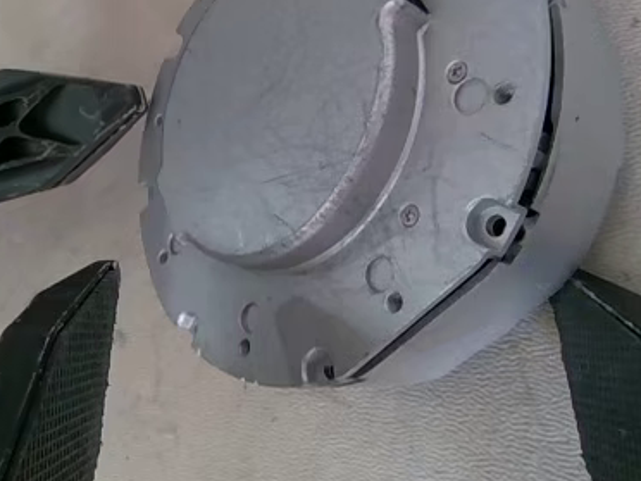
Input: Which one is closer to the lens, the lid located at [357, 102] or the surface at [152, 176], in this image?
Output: Closer: the lid located at [357, 102]
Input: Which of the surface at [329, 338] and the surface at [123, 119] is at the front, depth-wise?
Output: The surface at [329, 338] is closer to the camera.
